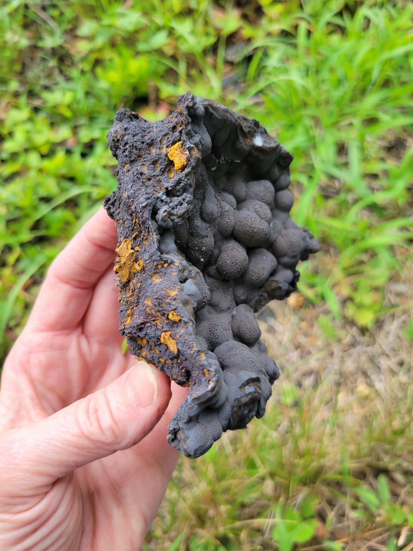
**how long the goethite crust at pixel (203, 256) is?**
~5.5 in

**Compute the depth of the goethite crust at pixel (203, 256) in camera coordinates.**
~9.7 in

**Set the gripper width for the goethite crust at pixel (203, 256): how wide is it?**
~3.2 in

